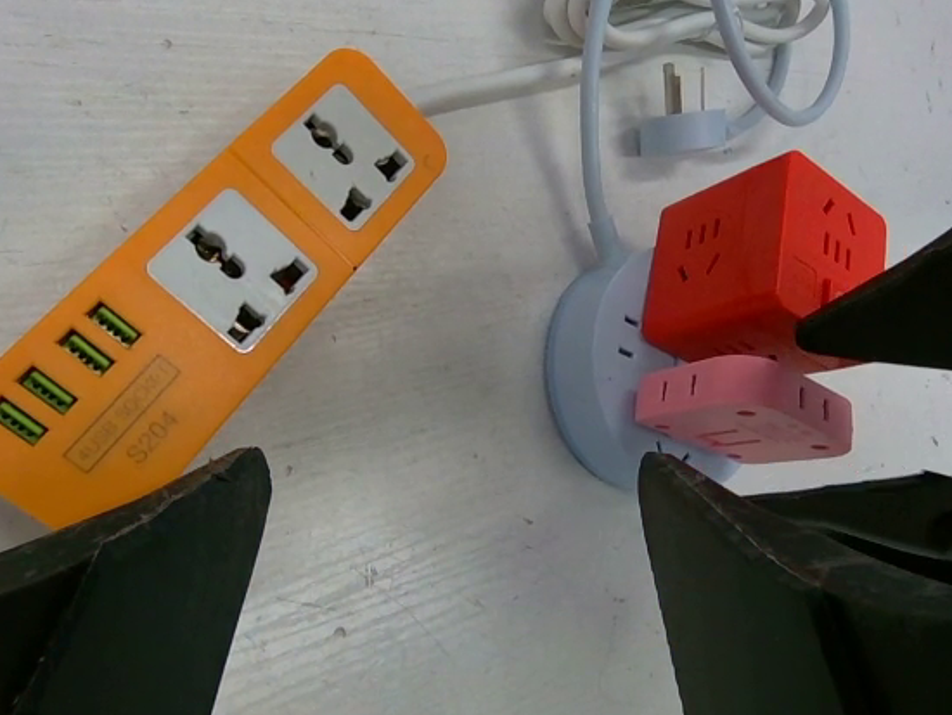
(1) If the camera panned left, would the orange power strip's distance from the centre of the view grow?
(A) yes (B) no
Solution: B
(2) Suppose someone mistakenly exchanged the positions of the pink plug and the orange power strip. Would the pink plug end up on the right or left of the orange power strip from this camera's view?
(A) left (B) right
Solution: A
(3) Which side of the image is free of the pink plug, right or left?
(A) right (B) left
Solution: B
